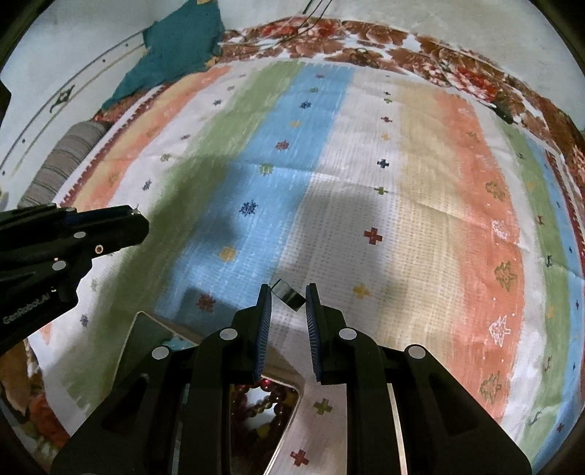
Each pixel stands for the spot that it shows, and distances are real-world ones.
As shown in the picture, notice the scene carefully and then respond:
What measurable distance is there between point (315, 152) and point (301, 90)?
196mm

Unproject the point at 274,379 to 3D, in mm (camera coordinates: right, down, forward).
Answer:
(-11, 87, 120)

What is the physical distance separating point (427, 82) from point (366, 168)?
40.8 cm

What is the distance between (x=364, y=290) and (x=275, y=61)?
603 millimetres

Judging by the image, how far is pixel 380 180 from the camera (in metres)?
0.25

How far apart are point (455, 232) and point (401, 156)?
0.13 m

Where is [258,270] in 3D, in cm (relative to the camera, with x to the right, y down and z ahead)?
(-3.4, 3.2, 22.2)

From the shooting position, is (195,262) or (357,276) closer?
(357,276)

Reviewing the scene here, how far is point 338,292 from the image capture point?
0.20 m

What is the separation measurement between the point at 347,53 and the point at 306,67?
168mm

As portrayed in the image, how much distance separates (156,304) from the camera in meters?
0.21

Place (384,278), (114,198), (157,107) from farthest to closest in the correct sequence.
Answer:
(157,107) > (114,198) > (384,278)

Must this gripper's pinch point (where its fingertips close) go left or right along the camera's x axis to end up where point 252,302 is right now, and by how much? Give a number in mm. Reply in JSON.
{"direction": "left", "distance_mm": 39}

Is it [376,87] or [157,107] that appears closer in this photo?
[376,87]

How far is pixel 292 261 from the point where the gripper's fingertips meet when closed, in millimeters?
93

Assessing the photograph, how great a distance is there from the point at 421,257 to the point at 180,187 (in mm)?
316

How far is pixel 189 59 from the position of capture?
515 millimetres

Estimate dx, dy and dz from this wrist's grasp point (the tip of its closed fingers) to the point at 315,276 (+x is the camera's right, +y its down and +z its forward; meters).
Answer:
(0.021, 0.000, 0.083)

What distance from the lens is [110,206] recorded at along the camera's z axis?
292 mm

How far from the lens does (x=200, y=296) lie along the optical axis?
21.5 cm

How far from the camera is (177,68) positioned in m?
0.51

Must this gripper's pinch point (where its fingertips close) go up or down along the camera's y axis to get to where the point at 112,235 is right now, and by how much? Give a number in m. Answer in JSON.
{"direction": "up", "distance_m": 0.038}

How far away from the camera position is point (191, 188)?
28.2cm

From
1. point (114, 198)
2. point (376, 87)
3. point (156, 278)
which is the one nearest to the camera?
point (156, 278)

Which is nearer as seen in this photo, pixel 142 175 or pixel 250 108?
pixel 142 175

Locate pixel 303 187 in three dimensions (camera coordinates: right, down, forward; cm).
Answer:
(1.4, -6.0, 25.9)

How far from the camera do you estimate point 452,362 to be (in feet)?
0.50
